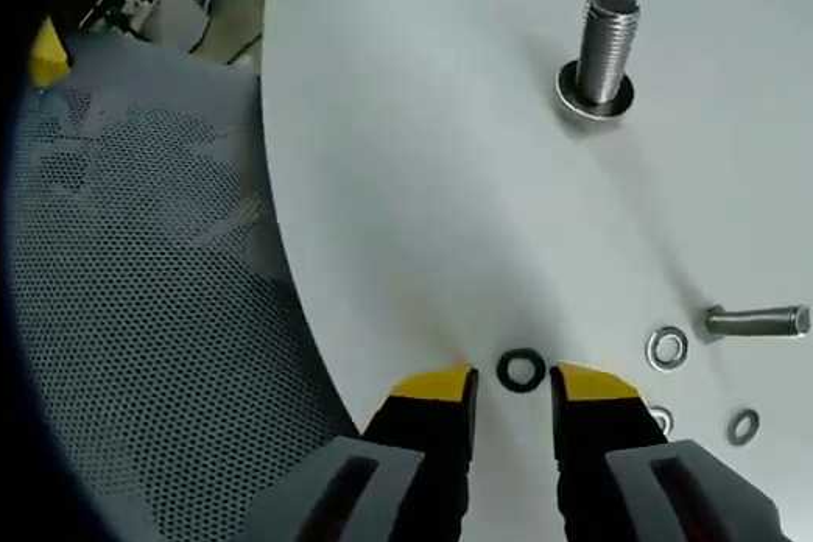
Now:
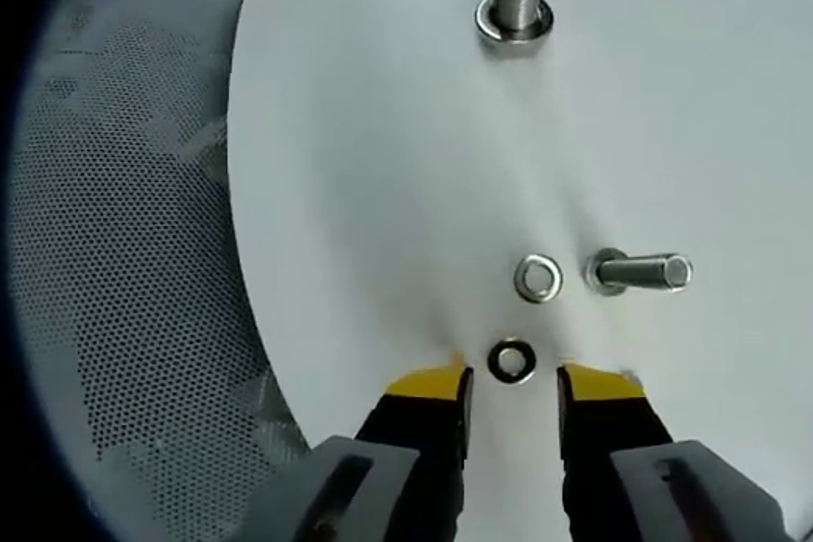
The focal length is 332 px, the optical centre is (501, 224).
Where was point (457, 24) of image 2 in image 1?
[528, 97]
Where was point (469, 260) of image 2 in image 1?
[599, 341]
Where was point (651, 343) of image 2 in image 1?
[755, 373]
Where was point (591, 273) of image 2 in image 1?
[699, 326]
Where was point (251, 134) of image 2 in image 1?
[319, 235]
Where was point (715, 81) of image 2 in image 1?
[764, 118]
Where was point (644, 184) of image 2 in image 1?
[731, 235]
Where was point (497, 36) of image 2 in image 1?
[582, 112]
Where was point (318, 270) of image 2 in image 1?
hidden
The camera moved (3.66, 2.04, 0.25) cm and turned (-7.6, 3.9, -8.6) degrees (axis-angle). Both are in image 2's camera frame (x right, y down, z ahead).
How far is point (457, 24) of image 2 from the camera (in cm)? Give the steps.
Match in image 1: (528, 97)
Lens distortion: too large to triangulate
Depth by eye ≈ 14.5 cm
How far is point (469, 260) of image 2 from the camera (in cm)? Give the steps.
Match in image 1: (599, 341)
Lens distortion: too large to triangulate
Depth by eye ≈ 12.8 cm
